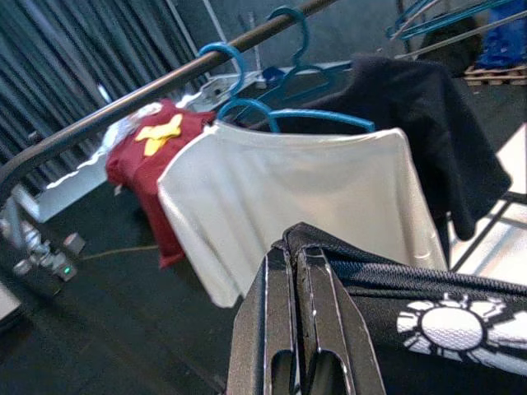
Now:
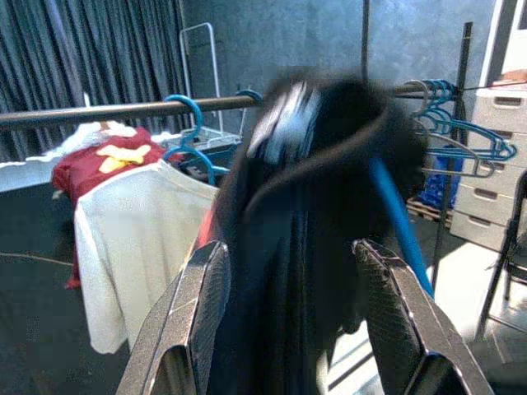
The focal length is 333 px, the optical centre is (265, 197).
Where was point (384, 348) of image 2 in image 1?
on the gripper
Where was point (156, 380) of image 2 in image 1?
on the gripper
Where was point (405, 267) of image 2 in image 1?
on the gripper
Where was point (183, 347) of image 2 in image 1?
on the gripper
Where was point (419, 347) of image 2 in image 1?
on the gripper
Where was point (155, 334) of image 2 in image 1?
on the gripper
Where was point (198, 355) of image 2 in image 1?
on the gripper
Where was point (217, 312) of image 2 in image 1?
on the gripper
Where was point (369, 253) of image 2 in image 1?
on the gripper
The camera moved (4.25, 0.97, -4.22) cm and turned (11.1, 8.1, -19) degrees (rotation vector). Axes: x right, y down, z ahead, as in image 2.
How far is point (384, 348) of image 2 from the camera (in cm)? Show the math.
Same point in image 1: it moves with the camera, so can't triangulate
Depth by eye ≈ 7.6 cm
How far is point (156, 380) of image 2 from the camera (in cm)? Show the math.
Same point in image 1: it moves with the camera, so can't triangulate
Depth by eye ≈ 6.6 cm
